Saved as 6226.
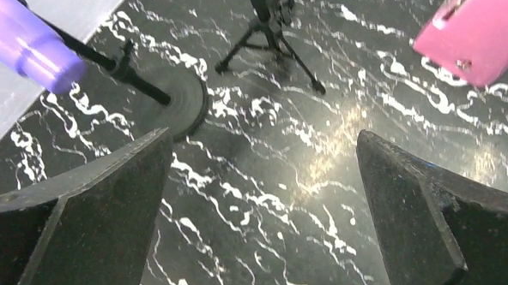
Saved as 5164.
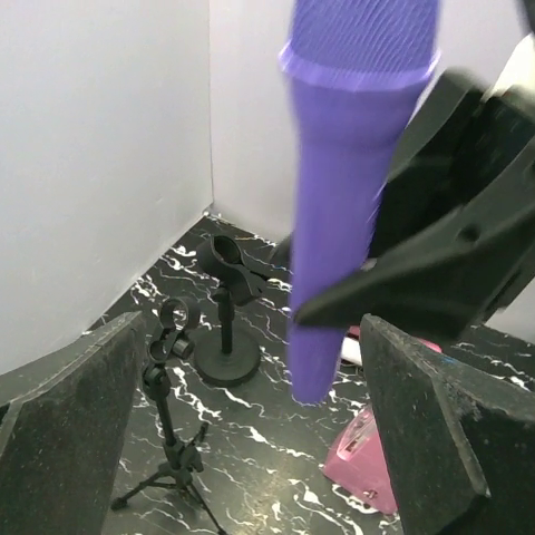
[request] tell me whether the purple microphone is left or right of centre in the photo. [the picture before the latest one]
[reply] left
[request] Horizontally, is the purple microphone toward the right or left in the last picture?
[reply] right
